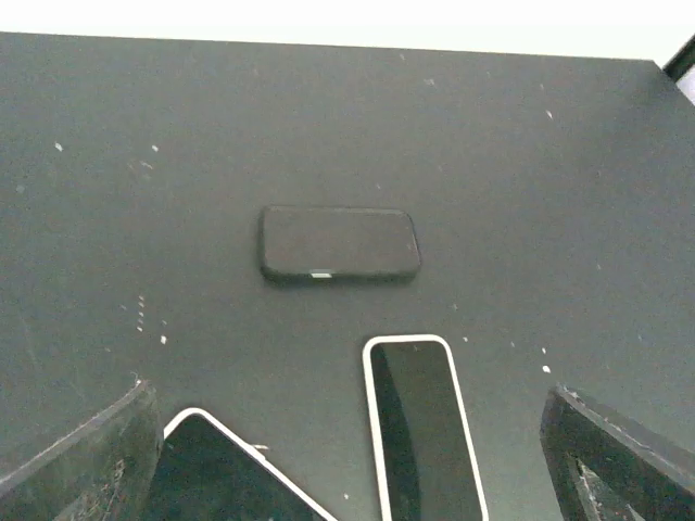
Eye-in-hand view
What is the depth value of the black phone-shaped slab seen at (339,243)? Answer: 15.6 in
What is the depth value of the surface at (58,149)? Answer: 15.7 in
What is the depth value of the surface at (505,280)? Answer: 16.9 in
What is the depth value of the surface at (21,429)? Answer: 11.1 in
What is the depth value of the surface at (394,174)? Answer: 18.6 in
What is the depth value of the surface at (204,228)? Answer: 15.3 in
